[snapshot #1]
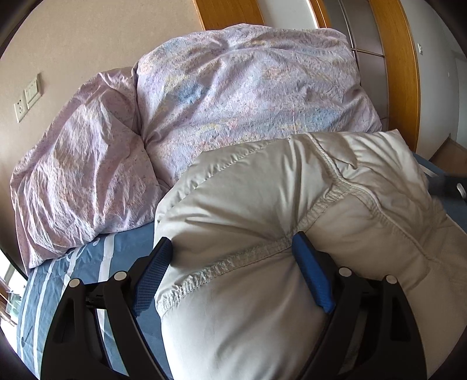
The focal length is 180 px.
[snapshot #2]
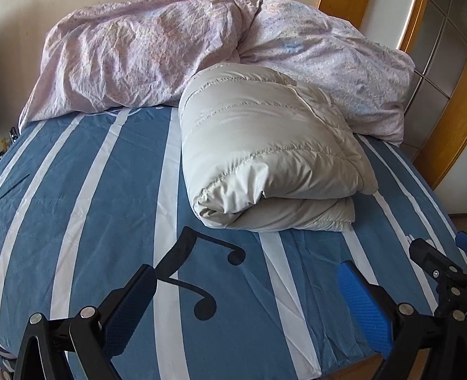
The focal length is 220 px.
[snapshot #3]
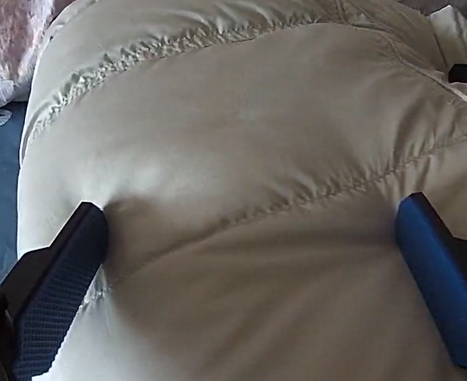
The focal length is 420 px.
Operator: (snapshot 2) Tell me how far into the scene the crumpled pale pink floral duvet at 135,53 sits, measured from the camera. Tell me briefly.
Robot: Looks like 39.2 cm.
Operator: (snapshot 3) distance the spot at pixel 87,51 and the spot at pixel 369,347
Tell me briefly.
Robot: Just about 14.6 cm.
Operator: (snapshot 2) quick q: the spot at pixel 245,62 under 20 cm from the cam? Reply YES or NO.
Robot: NO
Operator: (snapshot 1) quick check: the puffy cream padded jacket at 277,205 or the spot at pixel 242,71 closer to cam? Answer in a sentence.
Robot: The closer one is the puffy cream padded jacket at 277,205.
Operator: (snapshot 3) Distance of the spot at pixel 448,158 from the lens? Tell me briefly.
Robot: Depth: 12.6 cm.
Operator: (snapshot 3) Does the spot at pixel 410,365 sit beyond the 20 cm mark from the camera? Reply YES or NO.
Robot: NO
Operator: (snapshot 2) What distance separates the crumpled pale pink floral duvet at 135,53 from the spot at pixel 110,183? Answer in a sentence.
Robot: I get 31.6 cm.
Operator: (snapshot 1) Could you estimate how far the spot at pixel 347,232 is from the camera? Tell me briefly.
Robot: 10.0 cm, roughly.
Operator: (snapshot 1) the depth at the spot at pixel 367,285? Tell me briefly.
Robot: Approximately 5.8 cm.
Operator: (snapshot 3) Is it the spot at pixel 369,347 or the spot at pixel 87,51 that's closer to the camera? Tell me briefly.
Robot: Going with the spot at pixel 369,347.
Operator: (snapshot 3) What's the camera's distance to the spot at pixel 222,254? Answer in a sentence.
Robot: It's about 11.2 cm away.
